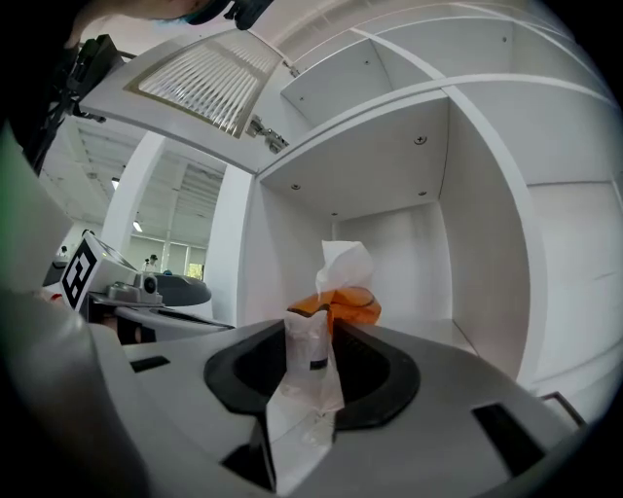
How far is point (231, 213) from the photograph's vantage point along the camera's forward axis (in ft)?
3.275

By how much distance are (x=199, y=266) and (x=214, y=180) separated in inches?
145.34

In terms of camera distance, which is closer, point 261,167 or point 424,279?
point 261,167

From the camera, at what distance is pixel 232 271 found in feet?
2.733

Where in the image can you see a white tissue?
(344, 262)

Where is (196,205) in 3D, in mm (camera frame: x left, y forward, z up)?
(2407, 2483, 862)

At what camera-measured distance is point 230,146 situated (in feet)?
0.590

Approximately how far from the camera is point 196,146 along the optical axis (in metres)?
0.143

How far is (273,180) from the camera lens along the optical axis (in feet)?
0.694

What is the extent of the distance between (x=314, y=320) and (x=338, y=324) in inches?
0.72

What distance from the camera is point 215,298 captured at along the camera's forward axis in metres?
0.958

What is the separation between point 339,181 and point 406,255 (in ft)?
0.686

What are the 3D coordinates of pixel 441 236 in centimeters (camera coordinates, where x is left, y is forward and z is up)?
(-25.5, 23.8, 2.2)

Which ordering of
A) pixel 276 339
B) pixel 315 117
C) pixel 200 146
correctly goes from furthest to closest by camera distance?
pixel 315 117
pixel 200 146
pixel 276 339

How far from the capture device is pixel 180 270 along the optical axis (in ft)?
12.157

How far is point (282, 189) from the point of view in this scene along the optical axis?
0.767ft

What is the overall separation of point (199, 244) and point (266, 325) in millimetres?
5225

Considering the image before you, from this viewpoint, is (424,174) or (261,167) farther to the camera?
(261,167)
